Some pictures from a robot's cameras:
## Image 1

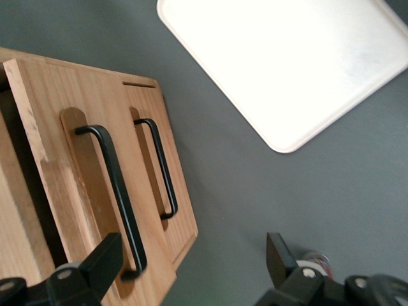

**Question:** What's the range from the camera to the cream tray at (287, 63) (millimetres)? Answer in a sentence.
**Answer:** The camera depth at the cream tray at (287, 63) is 429 mm.

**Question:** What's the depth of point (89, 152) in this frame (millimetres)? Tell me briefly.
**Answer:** The camera is separated from point (89, 152) by 254 mm.

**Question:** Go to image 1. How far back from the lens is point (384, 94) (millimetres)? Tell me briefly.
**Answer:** The camera is separated from point (384, 94) by 399 mm.

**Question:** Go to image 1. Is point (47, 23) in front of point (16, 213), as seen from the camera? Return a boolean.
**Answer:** False

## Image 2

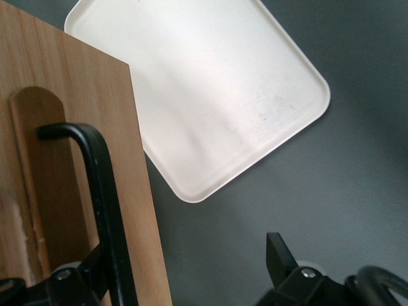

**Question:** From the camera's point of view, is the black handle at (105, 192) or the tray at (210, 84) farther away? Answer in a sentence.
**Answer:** Between the black handle at (105, 192) and the tray at (210, 84), the one that lies farther from the camera is the tray.

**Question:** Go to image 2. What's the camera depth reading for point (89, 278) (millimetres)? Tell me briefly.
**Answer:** The camera sees point (89, 278) at a depth of 106 mm.

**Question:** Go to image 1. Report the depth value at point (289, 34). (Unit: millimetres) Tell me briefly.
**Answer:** Point (289, 34) has a depth from the camera of 420 mm.

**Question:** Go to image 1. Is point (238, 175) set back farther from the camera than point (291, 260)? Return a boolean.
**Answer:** True

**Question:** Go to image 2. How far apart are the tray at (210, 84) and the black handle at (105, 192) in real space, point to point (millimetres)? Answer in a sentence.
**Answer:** In the real scene, the tray at (210, 84) and the black handle at (105, 192) are separated by 288 mm, point to point.

